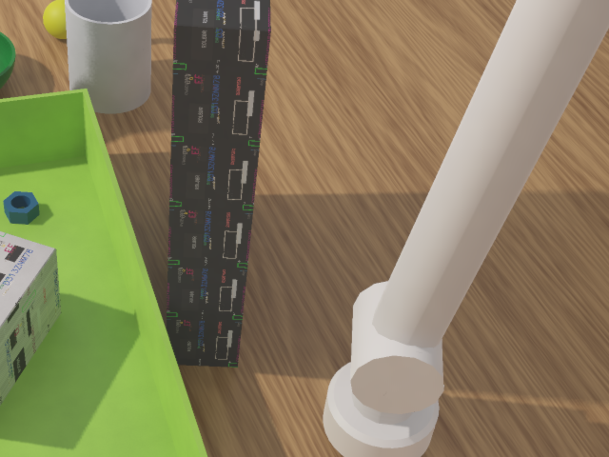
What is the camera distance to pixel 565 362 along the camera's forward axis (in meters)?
0.86

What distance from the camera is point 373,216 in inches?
37.92

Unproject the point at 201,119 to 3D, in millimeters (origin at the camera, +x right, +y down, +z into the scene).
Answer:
(-63, -66, 657)

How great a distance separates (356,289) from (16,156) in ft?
1.06

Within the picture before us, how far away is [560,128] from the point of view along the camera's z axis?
1.08 m

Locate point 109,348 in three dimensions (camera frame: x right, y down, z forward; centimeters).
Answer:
(-14.8, 9.1, 82.2)

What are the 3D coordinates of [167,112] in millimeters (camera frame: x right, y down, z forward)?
(-131, -111, 1038)

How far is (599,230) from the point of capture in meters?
0.98

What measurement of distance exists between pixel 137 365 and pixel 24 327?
3.57 inches

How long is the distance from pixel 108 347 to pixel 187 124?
0.780 ft

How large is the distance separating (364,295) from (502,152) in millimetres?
192

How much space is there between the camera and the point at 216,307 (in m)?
0.78

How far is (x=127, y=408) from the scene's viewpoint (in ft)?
2.57

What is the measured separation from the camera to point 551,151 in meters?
1.06

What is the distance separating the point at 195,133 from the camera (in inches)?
26.16

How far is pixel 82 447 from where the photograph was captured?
0.76 m
